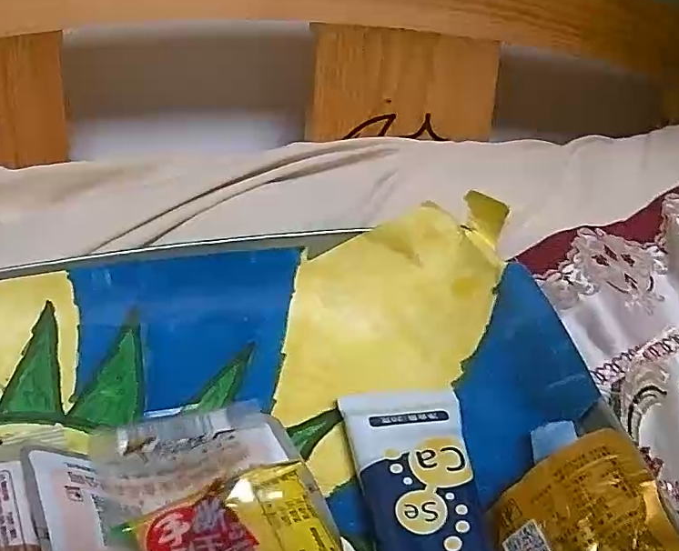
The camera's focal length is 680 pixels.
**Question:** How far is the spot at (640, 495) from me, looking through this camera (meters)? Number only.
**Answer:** 0.181

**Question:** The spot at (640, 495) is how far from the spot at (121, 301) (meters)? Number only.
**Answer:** 0.211

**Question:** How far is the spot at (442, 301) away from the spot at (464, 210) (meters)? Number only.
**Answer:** 0.041

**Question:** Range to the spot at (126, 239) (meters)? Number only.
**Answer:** 0.298

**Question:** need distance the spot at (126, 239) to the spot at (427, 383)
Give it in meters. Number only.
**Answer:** 0.148

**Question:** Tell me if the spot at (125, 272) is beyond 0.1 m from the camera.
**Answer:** yep

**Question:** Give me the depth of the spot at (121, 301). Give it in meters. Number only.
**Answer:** 0.273

